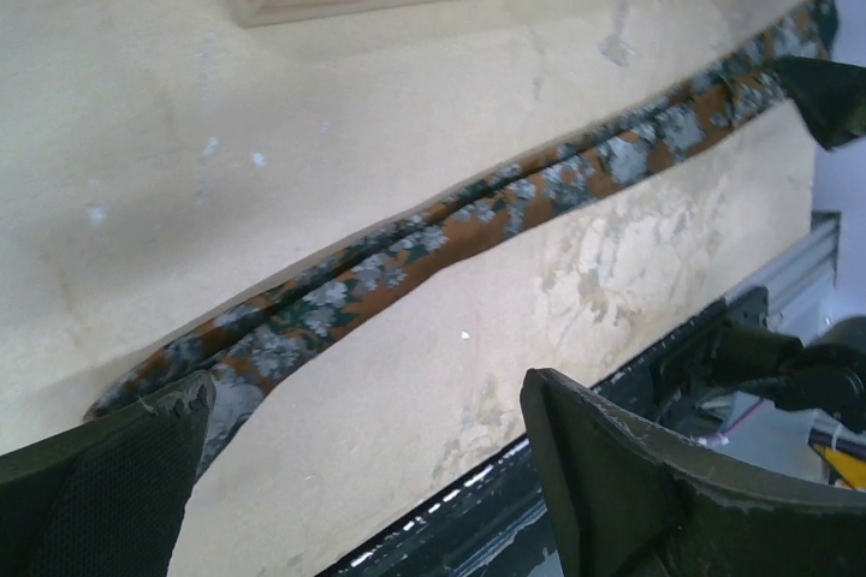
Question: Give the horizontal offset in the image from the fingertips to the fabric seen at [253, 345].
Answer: left: 60 millimeters

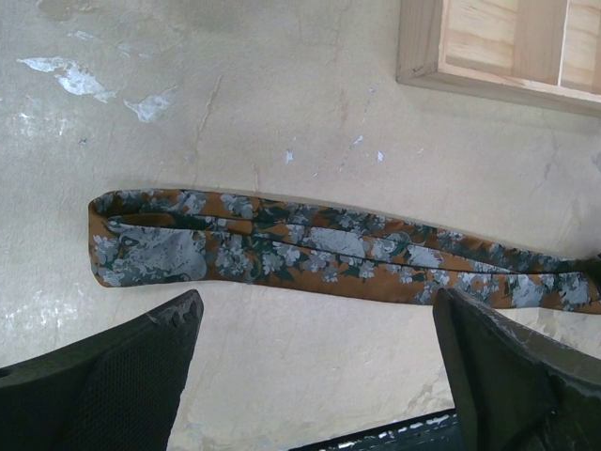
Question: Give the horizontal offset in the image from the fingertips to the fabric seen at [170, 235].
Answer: left: 86 millimeters

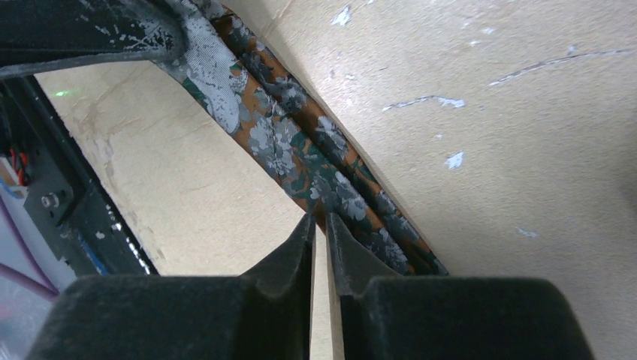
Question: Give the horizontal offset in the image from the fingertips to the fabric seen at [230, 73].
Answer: left: 38 millimeters

